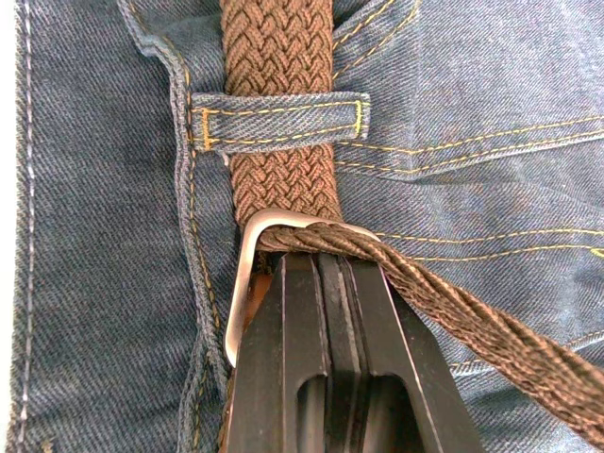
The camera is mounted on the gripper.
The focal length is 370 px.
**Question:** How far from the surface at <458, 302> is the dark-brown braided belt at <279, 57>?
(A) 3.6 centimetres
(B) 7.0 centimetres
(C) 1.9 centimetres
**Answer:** (B) 7.0 centimetres

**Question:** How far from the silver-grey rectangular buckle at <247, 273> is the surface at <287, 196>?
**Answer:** 2.2 centimetres

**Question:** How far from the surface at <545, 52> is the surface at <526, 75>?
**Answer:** 1.7 centimetres

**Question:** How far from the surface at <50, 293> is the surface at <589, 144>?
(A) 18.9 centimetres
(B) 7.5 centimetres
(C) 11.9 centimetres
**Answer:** (A) 18.9 centimetres

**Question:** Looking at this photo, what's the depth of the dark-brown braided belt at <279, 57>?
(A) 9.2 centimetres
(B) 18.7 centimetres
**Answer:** (A) 9.2 centimetres

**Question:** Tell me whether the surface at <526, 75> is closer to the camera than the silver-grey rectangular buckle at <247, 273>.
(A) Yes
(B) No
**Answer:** (B) No

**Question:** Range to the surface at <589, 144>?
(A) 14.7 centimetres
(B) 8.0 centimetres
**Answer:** (A) 14.7 centimetres

